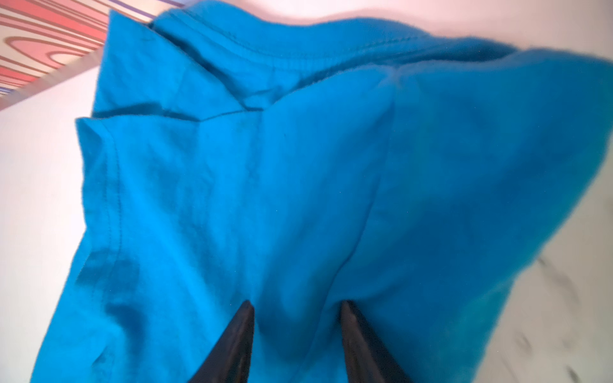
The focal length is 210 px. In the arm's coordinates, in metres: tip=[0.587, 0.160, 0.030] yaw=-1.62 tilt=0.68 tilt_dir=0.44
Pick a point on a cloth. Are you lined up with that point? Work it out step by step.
Cloth: pixel (298, 166)
Where the gripper would land, going straight down: (291, 313)
Error right in the picture ≈ 0.003 m
Error up in the picture ≈ 0.062 m
Picture right, in the arm's axes = (cos(yaw), sin(yaw)) = (cos(-1.62), sin(-1.62)) = (-0.049, -0.999)
Picture up, in the arm's axes = (-sin(yaw), cos(yaw)) = (0.999, -0.049)
Move = error right · picture right + error up · picture up = 0.003 · (-0.049, -0.999) + 0.062 · (0.999, -0.049) = (0.062, -0.006) m
New position = tip + move = (0.587, 0.160) + (0.062, -0.006) = (0.649, 0.154) m
Distance to move = √(0.062² + (-0.006)²) = 0.062 m
Lined up (within 0.02 m)? 0.062 ≥ 0.02, so no
